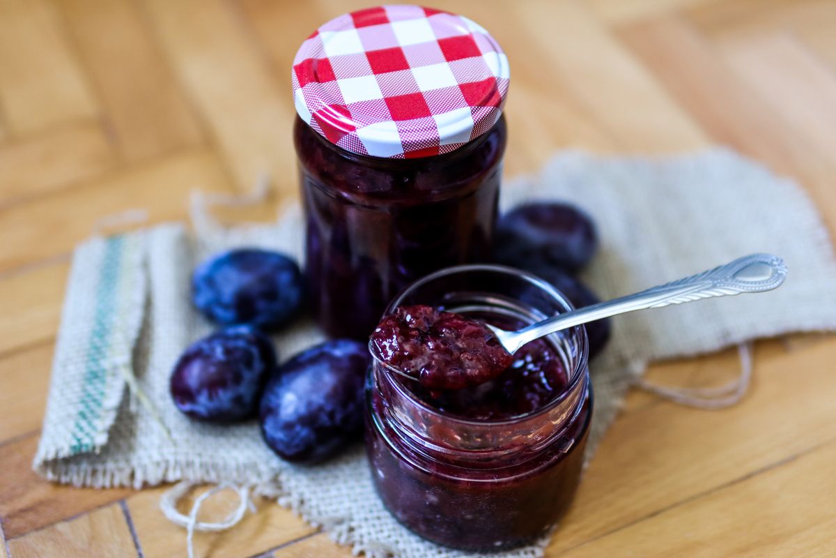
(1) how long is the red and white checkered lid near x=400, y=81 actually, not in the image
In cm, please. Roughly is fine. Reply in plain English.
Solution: Maybe 7 centimeters.
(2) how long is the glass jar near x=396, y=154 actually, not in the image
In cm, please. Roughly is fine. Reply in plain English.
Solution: Maybe 10 centimeters.
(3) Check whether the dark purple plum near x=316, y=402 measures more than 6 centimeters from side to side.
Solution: No
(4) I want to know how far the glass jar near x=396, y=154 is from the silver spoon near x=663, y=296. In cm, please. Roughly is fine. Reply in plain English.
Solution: The distance is about 9 centimeters.
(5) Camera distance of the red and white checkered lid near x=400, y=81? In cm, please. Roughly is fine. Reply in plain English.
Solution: It's roughly 39 centimeters from the lens.
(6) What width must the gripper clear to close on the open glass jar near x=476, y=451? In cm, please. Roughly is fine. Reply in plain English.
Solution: roughly 7 centimeters
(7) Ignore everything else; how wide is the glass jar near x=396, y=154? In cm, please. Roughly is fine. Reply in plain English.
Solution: I'd put it at 6 centimeters.
